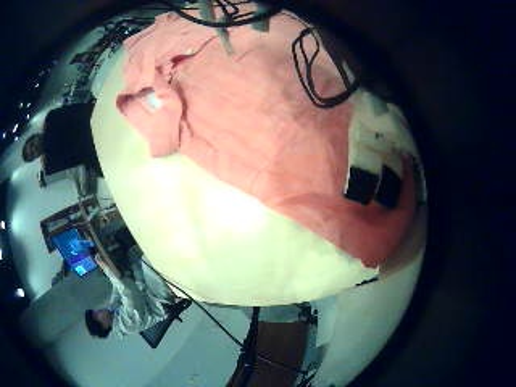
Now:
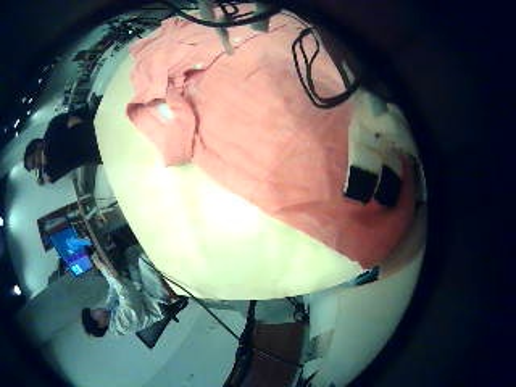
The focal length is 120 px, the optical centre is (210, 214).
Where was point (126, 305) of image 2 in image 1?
[129, 305]
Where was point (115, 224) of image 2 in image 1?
[116, 225]
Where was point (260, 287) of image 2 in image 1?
[263, 290]
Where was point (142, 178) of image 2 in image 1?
[136, 174]
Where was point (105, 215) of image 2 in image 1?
[107, 215]
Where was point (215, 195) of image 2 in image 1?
[210, 189]
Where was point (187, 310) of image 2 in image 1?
[191, 309]
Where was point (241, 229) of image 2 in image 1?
[240, 226]
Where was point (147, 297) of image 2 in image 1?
[150, 297]
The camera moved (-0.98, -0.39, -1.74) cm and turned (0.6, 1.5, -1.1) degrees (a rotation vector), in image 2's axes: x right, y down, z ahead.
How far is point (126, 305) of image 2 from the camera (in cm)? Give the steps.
Match in image 1: (129, 305)
Lens distortion: too large to triangulate
Estimated depth ≈ 63.6 cm
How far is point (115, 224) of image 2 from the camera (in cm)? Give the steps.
Match in image 1: (116, 225)
Lens distortion: too large to triangulate
Estimated depth ≈ 89.7 cm
